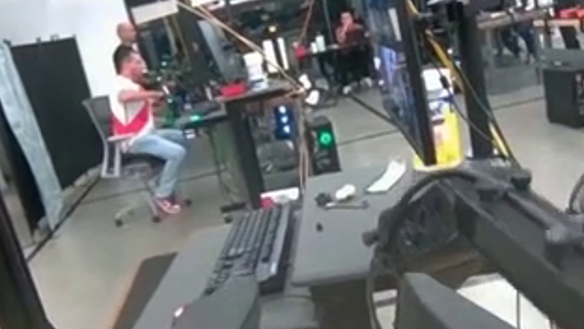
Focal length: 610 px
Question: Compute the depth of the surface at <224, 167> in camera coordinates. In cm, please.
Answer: 494.8

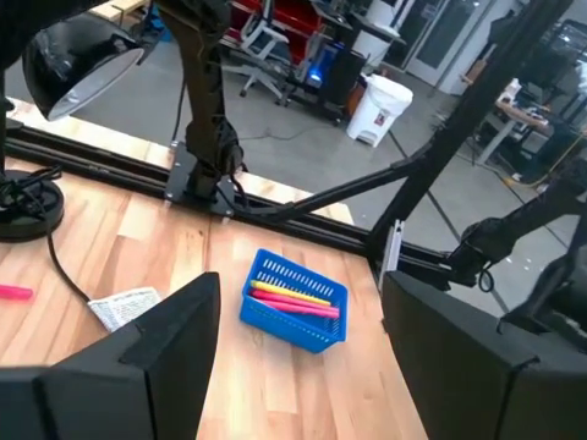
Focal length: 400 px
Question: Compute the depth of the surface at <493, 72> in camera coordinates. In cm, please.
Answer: 61.9

